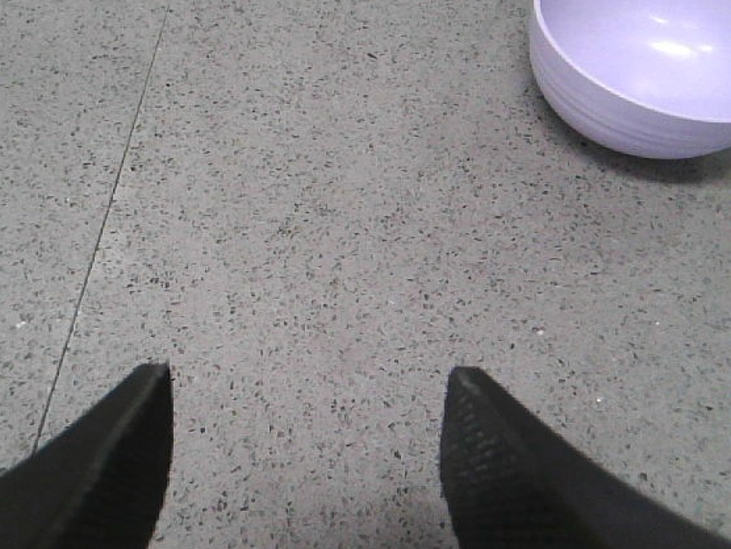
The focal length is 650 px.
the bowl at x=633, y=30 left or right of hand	right
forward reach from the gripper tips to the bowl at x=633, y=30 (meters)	0.287
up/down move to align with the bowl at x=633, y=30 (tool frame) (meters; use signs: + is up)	0.054
